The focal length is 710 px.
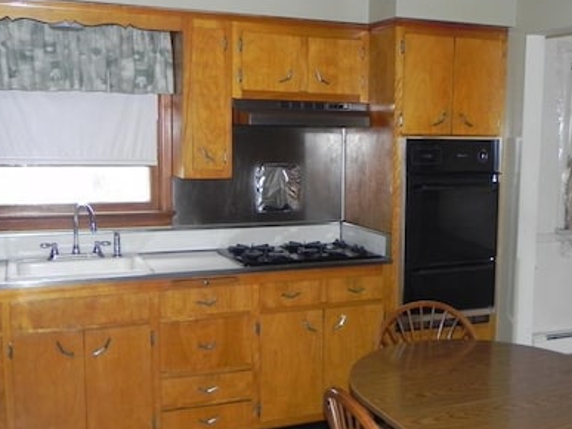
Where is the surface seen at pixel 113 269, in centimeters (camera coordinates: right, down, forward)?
(-89, 29, 369)

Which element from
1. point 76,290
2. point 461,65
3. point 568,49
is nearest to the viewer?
point 76,290

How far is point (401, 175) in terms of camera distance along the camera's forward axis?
12.3 feet

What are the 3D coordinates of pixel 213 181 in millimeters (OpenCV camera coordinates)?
(-398, -182, 3971)

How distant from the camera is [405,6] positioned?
3678mm

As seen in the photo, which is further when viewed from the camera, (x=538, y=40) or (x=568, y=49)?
(x=568, y=49)

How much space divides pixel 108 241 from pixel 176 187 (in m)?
0.46

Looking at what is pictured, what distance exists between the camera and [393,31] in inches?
147

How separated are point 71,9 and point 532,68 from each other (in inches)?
92.9

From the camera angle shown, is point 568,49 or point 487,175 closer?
point 487,175

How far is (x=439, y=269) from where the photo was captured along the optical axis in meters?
3.82

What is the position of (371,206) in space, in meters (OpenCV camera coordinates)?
(0.48, -0.04, 3.99)

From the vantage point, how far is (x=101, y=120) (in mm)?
3787

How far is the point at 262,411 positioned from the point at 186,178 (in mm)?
1258

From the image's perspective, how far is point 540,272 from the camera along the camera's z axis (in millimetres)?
4730

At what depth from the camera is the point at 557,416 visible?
1995mm

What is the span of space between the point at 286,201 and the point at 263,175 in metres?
0.21

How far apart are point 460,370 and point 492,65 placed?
210 cm

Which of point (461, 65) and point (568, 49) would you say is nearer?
point (461, 65)

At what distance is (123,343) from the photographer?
332 cm

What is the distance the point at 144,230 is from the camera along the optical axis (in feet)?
12.7

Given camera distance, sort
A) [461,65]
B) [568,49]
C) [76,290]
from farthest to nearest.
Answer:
1. [568,49]
2. [461,65]
3. [76,290]

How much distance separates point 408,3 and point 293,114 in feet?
2.67
